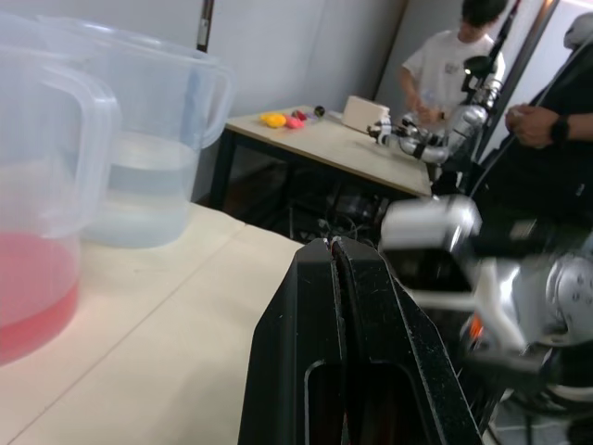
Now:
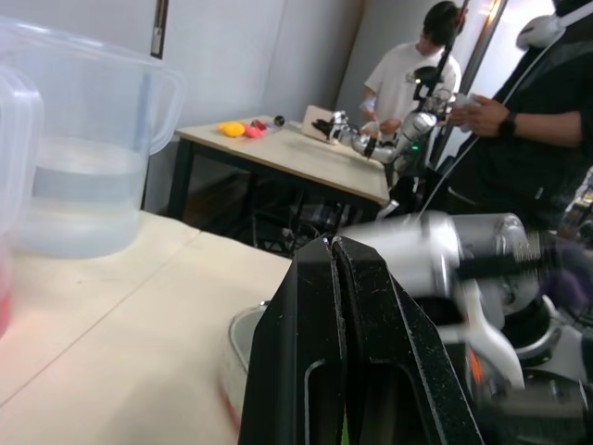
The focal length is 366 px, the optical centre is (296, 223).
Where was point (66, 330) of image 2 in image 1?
[126, 316]
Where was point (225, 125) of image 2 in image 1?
[267, 116]
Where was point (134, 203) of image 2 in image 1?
[186, 196]
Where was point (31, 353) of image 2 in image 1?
[97, 336]
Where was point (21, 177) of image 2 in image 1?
[97, 177]
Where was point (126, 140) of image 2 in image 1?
[180, 136]
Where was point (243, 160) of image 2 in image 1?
[284, 152]
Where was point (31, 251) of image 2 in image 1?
[93, 240]
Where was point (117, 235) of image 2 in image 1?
[169, 227]
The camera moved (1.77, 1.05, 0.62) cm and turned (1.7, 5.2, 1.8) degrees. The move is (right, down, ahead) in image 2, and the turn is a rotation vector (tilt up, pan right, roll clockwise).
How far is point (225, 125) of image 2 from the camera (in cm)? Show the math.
In image 1: (267, 116)
Lens distortion: small
With the camera's turn undone = (267, 116) rotated by (-1.7, -5.2, -1.8) degrees = (230, 128)
Parallax in x = 230 - 225 = 5 px, too small to triangulate
Depth by eye ≈ 141.6 cm
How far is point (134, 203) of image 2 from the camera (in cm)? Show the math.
In image 1: (186, 196)
Lens distortion: small
With the camera's turn undone = (186, 196) rotated by (-1.7, -5.2, -1.8) degrees = (148, 210)
Parallax in x = 148 - 134 = 14 px
Pixels from centre = 148 - 296 = -148 px
Depth = (focal length · move right - pixels from centre · move ahead) / parallax = (366 · 1.77 - (-148) · 0.62) / 14 = (647.82 - (-91.76)) / 14 = 739.58 / 14 = 52.8 cm
